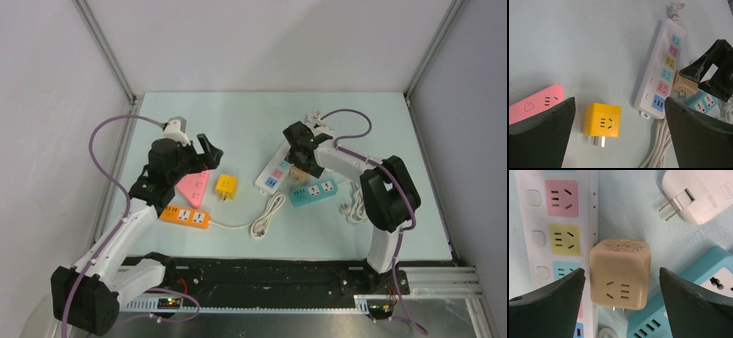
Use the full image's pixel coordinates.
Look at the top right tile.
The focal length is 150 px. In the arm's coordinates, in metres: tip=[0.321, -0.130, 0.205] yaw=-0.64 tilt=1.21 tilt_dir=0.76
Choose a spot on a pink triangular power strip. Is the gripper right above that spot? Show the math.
Pink triangular power strip: at (521, 108)
Where the gripper would land: (581, 117)
Gap right in the picture ≈ -0.105 m
Gap up in the picture ≈ 0.007 m
Picture right, in the arm's axes = (cos(yaw), sin(yaw)) = (cos(-0.64), sin(-0.64)) = (0.802, -0.597)
Picture up, in the arm's axes = (-sin(yaw), cos(yaw)) = (0.597, 0.802)
Move = gap right × picture right + gap up × picture up = -0.105 × (0.802, -0.597) + 0.007 × (0.597, 0.802) = (-0.080, 0.068) m
Goal = tip + move = (0.321, -0.130) + (-0.080, 0.068) = (0.241, -0.062) m
Length of the move = √((-0.080)² + 0.068²) = 0.105 m
Lined up (within 0.02 m)? 0.105 ≥ 0.02, so no
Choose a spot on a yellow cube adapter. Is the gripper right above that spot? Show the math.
Yellow cube adapter: at (602, 121)
Where the gripper would land: (581, 117)
Gap right in the picture ≈ 0.028 m
Gap up in the picture ≈ -0.010 m
Picture right, in the arm's axes = (cos(yaw), sin(yaw)) = (cos(-0.64), sin(-0.64)) = (0.802, -0.597)
Picture up, in the arm's axes = (-sin(yaw), cos(yaw)) = (0.597, 0.802)
Move = gap right × picture right + gap up × picture up = 0.028 × (0.802, -0.597) + (-0.010) × (0.597, 0.802) = (0.016, -0.025) m
Goal = tip + move = (0.321, -0.130) + (0.016, -0.025) = (0.337, -0.155) m
Length of the move = √(0.016² + (-0.025)²) = 0.030 m
Lined up (within 0.02 m)? 0.030 ≥ 0.02, so no
